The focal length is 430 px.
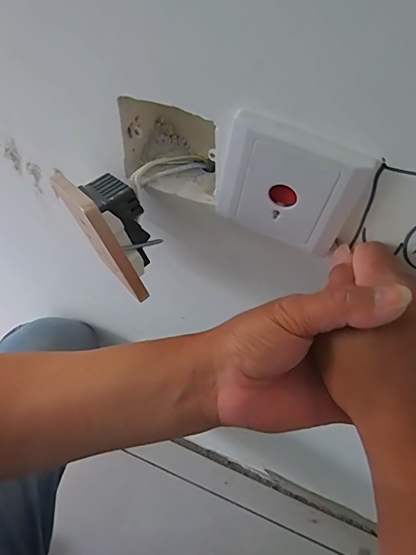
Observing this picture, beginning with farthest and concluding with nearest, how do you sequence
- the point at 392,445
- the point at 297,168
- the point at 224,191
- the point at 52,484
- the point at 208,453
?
the point at 208,453 > the point at 52,484 > the point at 224,191 > the point at 297,168 > the point at 392,445

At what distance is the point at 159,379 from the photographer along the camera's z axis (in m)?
0.26

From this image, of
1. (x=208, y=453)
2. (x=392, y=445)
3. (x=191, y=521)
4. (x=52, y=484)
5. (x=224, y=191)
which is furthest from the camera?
(x=191, y=521)

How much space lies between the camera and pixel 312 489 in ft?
2.46

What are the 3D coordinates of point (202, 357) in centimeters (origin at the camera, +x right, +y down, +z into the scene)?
(-0.3, 4.9, 26.2)

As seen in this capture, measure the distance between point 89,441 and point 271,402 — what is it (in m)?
0.11

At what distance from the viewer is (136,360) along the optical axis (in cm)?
27.3

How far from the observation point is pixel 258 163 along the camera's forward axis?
0.26m

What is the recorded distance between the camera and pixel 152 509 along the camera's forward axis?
3.505ft

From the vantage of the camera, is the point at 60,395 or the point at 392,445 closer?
the point at 392,445

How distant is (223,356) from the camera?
0.847ft

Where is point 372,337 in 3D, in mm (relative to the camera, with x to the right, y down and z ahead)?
(90, 33, 235)

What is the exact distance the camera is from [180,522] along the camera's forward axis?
1.05 m

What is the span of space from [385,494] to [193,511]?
95.6 centimetres

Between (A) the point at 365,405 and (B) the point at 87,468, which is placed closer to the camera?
(A) the point at 365,405

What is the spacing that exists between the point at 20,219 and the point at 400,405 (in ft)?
4.47

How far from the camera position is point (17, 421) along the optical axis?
0.26m

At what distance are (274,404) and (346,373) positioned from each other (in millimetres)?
48

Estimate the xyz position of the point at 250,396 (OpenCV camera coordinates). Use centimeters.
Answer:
(2.5, 7.1, 25.8)

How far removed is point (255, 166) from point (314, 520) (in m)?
0.75

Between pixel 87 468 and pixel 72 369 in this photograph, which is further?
pixel 87 468

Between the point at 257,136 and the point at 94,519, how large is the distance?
1097mm

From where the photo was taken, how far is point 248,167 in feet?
0.87
